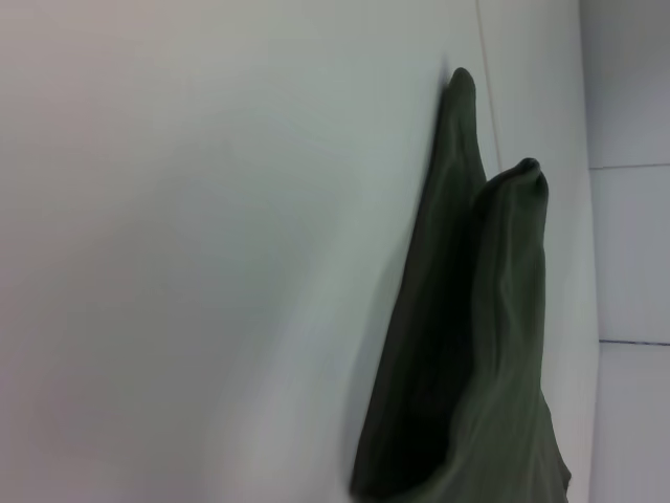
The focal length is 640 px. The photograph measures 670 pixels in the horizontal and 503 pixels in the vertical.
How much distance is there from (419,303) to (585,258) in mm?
799

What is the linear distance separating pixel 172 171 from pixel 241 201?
2.4 centimetres

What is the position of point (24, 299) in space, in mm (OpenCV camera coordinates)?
(-45, 6, 96)

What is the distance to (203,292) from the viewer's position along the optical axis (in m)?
0.135

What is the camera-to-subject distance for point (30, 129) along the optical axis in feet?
0.317

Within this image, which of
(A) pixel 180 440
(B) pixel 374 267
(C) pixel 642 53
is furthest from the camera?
(C) pixel 642 53

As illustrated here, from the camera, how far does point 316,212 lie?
0.596ft

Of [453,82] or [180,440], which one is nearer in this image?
[180,440]

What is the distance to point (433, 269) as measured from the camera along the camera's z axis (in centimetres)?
25.6

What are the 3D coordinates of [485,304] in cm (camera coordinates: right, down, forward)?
(5.9, 1.8, 24.2)

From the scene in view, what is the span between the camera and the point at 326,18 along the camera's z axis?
18.8 cm

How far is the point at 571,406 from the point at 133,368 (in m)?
0.739

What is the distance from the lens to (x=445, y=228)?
0.272 meters

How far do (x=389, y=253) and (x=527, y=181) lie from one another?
0.308ft

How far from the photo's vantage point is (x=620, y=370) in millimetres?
1180

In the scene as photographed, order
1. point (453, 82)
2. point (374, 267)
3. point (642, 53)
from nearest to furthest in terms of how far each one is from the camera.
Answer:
1. point (374, 267)
2. point (453, 82)
3. point (642, 53)

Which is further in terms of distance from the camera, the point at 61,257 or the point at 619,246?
the point at 619,246

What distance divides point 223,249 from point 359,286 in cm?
7.7

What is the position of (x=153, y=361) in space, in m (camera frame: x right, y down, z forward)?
(-0.033, 0.020, 0.121)

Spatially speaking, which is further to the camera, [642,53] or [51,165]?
[642,53]

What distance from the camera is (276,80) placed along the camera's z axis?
0.532 ft

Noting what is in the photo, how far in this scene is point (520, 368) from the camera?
0.252 metres

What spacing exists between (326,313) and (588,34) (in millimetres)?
851
